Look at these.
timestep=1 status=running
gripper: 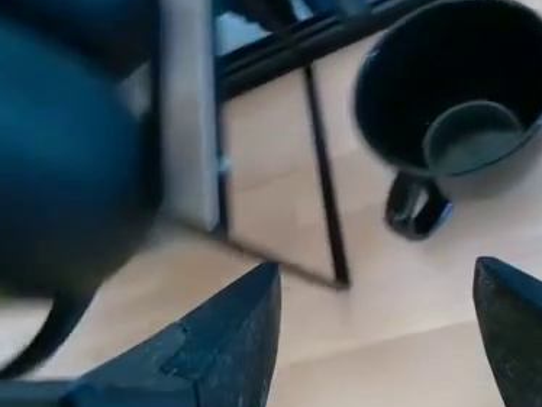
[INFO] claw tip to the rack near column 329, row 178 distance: 25.8 cm
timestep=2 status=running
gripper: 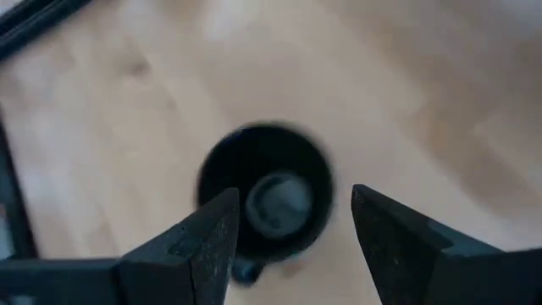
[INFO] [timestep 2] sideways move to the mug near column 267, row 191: 1.3 cm left
